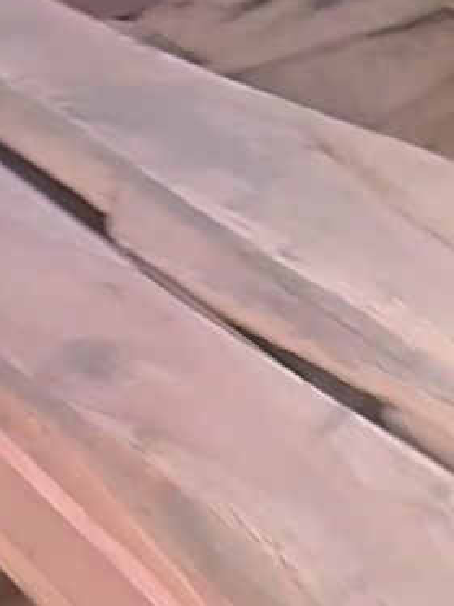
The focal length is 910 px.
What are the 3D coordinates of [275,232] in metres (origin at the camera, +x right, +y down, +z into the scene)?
(0.063, -0.092, 1.203)

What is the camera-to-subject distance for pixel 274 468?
89.0 cm

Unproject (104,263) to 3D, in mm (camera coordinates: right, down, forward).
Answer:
(-156, -50, 1166)

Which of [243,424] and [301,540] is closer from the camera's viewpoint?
[301,540]

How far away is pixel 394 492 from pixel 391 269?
355mm

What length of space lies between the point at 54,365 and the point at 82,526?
0.953ft

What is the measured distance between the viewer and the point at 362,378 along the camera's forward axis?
3.351ft

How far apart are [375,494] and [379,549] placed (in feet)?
0.20

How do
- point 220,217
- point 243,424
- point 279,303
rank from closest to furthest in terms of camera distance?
point 243,424
point 279,303
point 220,217

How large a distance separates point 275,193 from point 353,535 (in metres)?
0.59

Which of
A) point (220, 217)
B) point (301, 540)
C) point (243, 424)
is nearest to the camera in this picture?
point (301, 540)

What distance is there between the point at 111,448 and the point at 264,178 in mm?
537

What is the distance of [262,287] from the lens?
1.10 metres

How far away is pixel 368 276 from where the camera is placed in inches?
44.77

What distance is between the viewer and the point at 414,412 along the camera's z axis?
1.00 meters

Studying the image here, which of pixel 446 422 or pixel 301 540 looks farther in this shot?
pixel 446 422

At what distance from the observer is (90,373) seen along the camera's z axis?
3.280ft

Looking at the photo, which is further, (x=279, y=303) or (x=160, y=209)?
(x=160, y=209)

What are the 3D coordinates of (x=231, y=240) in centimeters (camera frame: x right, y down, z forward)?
(0.6, -8.2, 121.4)

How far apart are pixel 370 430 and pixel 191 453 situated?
0.598ft

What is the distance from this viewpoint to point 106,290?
1.12m

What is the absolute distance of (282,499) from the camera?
0.86 m

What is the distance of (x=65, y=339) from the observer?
1.03 meters
